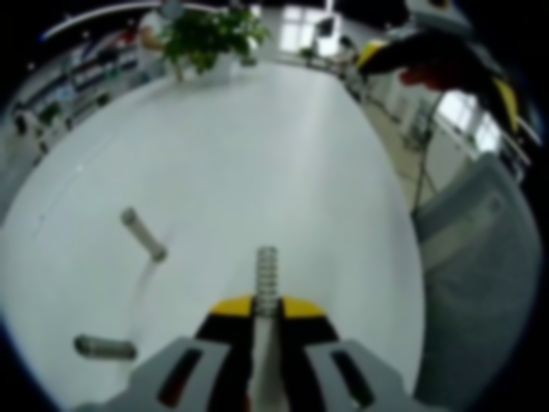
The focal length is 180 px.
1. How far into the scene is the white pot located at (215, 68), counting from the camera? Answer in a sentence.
Along the camera's viewing axis, the white pot located at (215, 68) is 17.7 inches out.
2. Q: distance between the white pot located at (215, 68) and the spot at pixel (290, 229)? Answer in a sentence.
Going straight from the white pot located at (215, 68) to the spot at pixel (290, 229) covers 24.3 inches.
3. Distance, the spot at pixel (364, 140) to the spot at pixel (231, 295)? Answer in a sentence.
distance from the spot at pixel (364, 140) to the spot at pixel (231, 295) is roughly 14.0 inches
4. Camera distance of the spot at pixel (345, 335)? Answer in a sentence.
By my estimate, the spot at pixel (345, 335) is 4.2 inches from the camera.
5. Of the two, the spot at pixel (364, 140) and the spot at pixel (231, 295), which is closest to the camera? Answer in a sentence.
From the camera's viewpoint, the closer of the spot at pixel (364, 140) and the spot at pixel (231, 295) is the spot at pixel (231, 295).
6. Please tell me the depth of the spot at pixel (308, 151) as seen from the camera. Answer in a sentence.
From where the picture was taken, the spot at pixel (308, 151) is about 9.8 inches away.
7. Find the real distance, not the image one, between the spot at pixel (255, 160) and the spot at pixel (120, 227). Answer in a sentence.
As the crow flies, the spot at pixel (255, 160) to the spot at pixel (120, 227) is 7.1 inches.
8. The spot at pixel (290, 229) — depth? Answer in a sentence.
The z-distance from the camera to the spot at pixel (290, 229) is 6.4 inches.
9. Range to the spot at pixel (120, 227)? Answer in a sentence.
From the viewpoint of this photo, the spot at pixel (120, 227) is 5.6 inches away.
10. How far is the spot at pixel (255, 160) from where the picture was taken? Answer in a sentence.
Measured from the camera, the spot at pixel (255, 160) is 8.7 inches away.
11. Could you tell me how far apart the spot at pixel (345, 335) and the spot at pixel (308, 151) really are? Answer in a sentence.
The distance separating the spot at pixel (345, 335) and the spot at pixel (308, 151) is roughly 9.1 inches.
